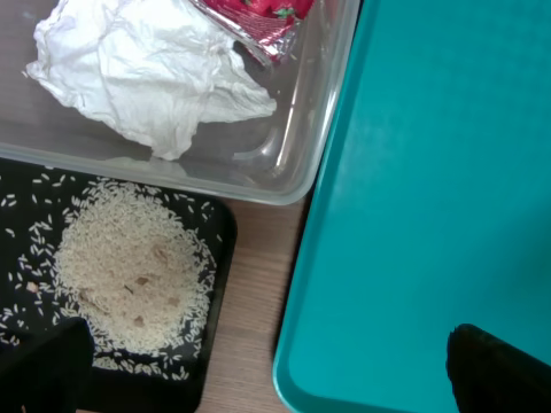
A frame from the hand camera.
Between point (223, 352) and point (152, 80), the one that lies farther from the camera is point (223, 352).
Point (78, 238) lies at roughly 30cm from the camera.
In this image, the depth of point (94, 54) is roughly 26cm.
